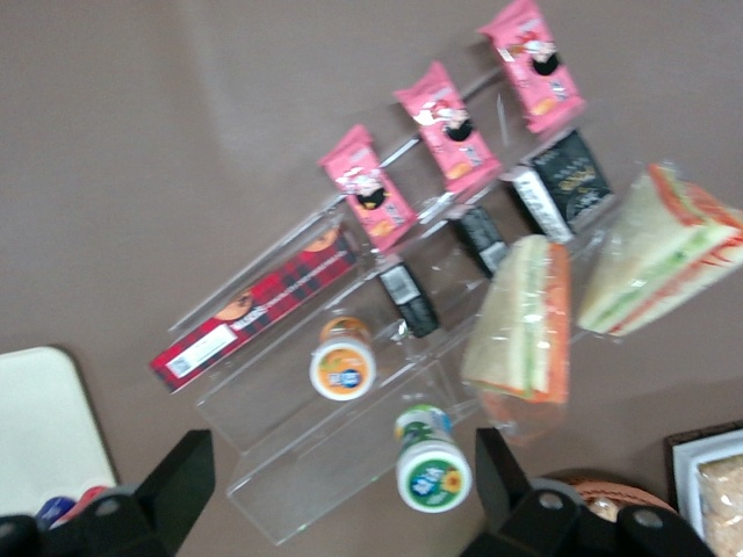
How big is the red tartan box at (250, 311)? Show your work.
Real span ≈ 23.3 cm
Endpoints: (159, 376), (348, 243)
Span in the image = √((348 − 159)² + (376 − 243)²) = 231 px
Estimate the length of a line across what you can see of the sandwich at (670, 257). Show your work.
Real span ≈ 12.3 cm
Endpoints: (634, 330), (704, 191)
Span in the image = √((704 − 634)² + (330 − 191)²) = 156 px
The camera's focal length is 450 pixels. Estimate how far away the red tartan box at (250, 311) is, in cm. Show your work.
Distance = focal length × real span ÷ span in the image = 450 × 23.3 ÷ 231 = 45.4 cm
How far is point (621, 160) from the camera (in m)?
0.521
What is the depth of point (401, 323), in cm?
52.4
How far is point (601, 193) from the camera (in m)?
0.415
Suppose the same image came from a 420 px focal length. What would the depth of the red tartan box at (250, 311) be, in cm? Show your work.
Distance = focal length × real span ÷ span in the image = 420 × 23.3 ÷ 231 = 42.4 cm
